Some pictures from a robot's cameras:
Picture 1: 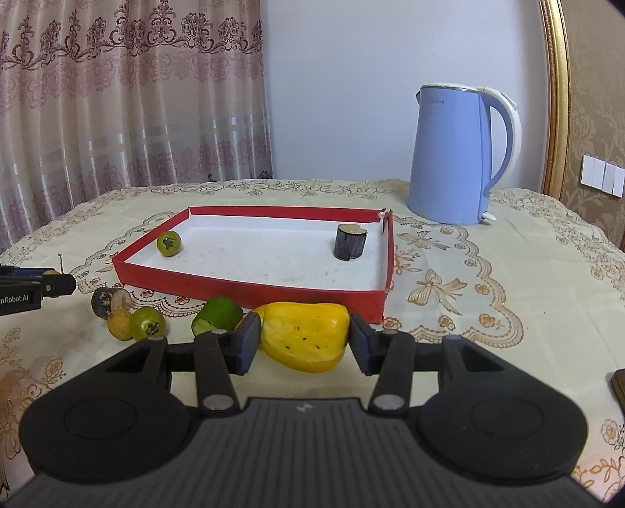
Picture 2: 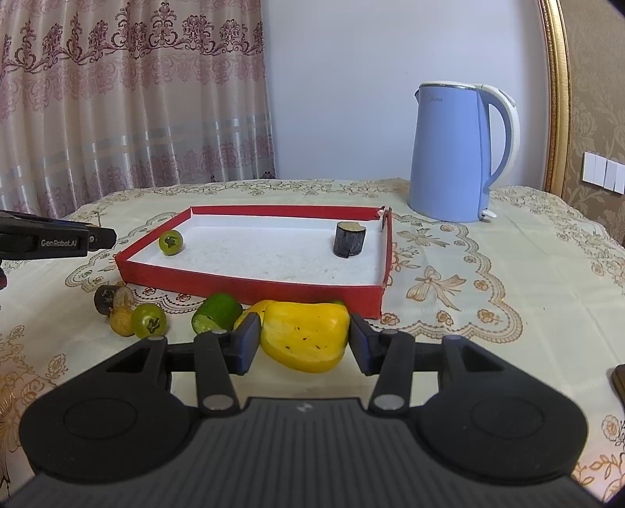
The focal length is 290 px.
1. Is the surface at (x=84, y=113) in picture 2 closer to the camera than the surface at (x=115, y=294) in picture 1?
no
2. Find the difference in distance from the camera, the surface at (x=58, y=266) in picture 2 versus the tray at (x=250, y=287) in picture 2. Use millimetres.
approximately 112 millimeters
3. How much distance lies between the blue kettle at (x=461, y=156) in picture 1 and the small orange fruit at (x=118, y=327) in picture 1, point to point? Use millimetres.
approximately 499 millimeters
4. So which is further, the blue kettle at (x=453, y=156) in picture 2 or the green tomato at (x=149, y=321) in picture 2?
the blue kettle
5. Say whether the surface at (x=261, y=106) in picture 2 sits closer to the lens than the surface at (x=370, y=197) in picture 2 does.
no
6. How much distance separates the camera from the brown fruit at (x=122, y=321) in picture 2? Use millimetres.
approximately 224 millimeters
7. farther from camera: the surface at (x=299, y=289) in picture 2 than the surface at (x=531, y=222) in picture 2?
no
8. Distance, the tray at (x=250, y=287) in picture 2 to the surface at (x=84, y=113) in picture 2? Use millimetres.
approximately 1044 millimeters
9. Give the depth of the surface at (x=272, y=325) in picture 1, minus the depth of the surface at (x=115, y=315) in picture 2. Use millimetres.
-92 millimeters
